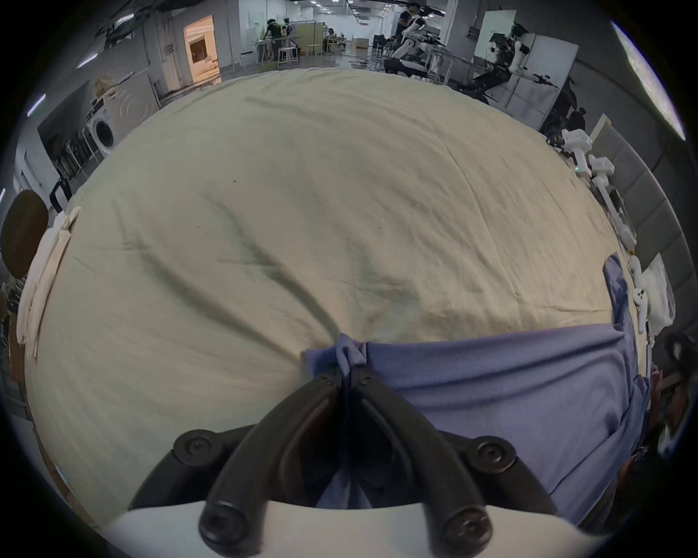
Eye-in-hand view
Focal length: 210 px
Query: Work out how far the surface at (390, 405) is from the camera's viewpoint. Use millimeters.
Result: 68 millimeters
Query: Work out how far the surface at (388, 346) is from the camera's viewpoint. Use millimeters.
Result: 102 millimeters
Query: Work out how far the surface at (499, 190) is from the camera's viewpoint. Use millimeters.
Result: 172 millimeters
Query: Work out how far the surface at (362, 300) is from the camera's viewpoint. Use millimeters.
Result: 109 millimeters
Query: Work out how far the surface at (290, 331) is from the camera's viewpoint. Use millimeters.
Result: 96 millimeters
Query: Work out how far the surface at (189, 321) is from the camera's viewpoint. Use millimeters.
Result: 92 millimeters
